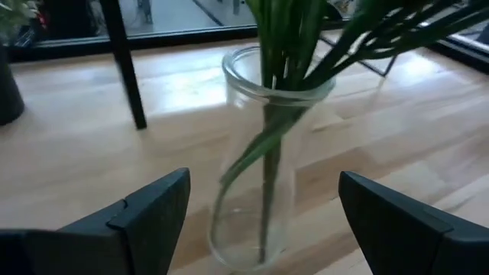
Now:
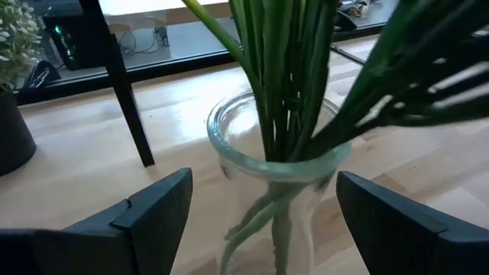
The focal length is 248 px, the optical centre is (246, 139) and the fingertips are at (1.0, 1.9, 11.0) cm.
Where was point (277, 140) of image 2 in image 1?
[276, 84]
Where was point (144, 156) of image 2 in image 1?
[138, 119]
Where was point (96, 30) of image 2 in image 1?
out of view
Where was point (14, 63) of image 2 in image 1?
[14, 13]
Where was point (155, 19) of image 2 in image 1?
out of view
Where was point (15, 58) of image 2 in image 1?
[15, 8]
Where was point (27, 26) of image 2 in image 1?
out of view
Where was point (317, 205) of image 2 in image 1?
[301, 168]
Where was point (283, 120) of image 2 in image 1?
[281, 70]
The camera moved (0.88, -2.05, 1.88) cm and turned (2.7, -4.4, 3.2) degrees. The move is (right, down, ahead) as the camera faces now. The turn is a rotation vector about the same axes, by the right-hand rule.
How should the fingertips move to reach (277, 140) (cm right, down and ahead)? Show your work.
Same point in image 1: (276, 84)
Lens distortion: small
Without the rotation = (276, 84) rotated by (-2.7, 4.4, -3.2) degrees = (292, 93)
Shift in y = 93 − 140 = -47 px
Pixels from centre = 93 − 139 = -46 px
Depth = (focal length × move down − pixels from centre × move ahead) ÷ shift = (248 × (-2.05) − (-46) × 1.88) ÷ (-47) = (-508.4 − (-86.48)) ÷ (-47) = -421.92 ÷ (-47) = 9.0 cm
Right of the camera = (x − centre x) × depth ÷ focal length = (277 − 246) × 9.0 ÷ 248 = 1.1 cm
Down from the camera = (y − centre y) × depth ÷ focal length = (140 − 139) × 9.0 ÷ 248 = 0.0 cm
Offset = (right, down, depth) − fingertips = (1.1, 0.0, 9.0) − (1.0, 1.9, 11.0) = (0.1, -1.9, -2.0) cm
Would the fingertips close on that exact spot? no
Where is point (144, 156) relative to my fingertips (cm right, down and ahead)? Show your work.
Same point in image 1: (138, 119)
Lens distortion: small
Without the rotation = (138, 119) rotated by (-2.7, 4.4, -3.2) degrees = (160, 136)
Shift in y = 136 − 156 = -20 px
Pixels from centre = 136 − 139 = -3 px
Depth = (focal length × move down − pixels from centre × move ahead) ÷ shift = (248 × (-2.05) − (-3) × 1.88) ÷ (-20) = (-508.4 − (-5.64)) ÷ (-20) = -502.76 ÷ (-20) = 25.1 cm
Right of the camera = (x − centre x) × depth ÷ focal length = (144 − 246) × 25.1 ÷ 248 = -10.3 cm
Down from the camera = (y − centre y) × depth ÷ focal length = (156 − 139) × 25.1 ÷ 248 = 1.7 cm
Offset = (right, down, depth) − fingertips = (-10.3, 1.7, 25.1) − (1.0, 1.9, 11.0) = (-11.3, -0.2, 14.1) cm
Would the fingertips close on that exact spot? no
